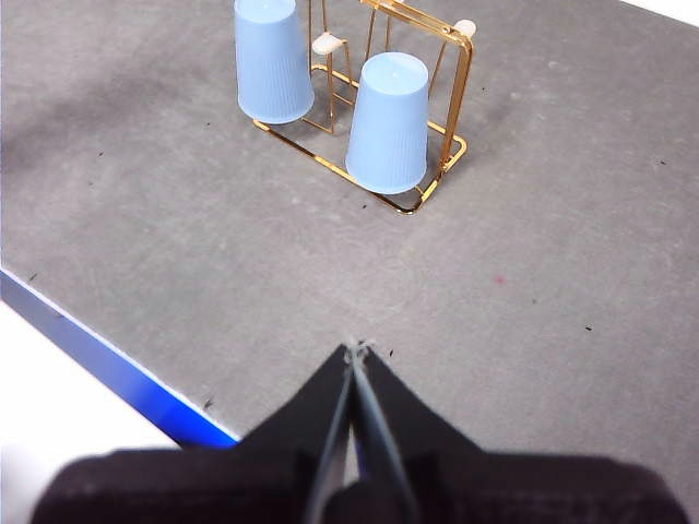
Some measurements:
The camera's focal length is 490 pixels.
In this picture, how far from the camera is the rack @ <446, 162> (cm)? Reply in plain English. The rack @ <446, 162> lies at roughly 52.0 cm from the camera.
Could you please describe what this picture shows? A gold wire rack holding light blue cups stands on a grey surface with a blue edge, with a dark gripper in the foreground.
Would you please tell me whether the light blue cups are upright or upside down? The light blue cups are upside down.
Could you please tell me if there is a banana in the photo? No, there is no banana in the photo.
